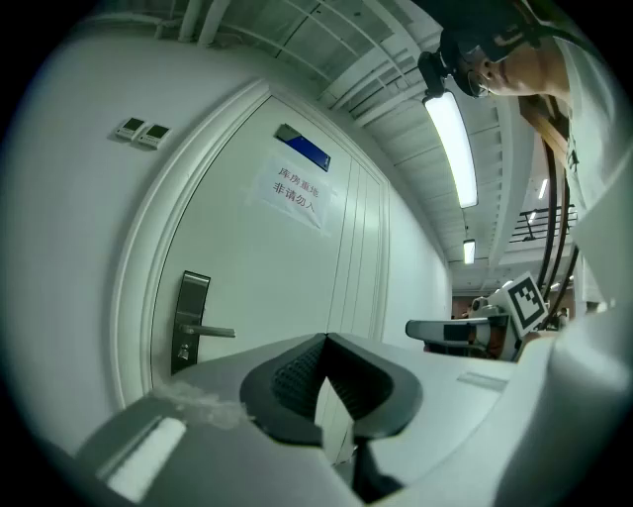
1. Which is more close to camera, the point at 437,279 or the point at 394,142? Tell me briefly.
The point at 394,142, it seems.
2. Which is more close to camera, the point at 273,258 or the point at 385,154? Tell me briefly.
The point at 273,258, it seems.
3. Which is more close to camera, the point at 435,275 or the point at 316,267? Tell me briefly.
The point at 316,267, it seems.
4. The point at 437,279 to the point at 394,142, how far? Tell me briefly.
About 1831 millimetres.
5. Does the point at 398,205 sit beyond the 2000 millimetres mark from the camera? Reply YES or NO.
NO
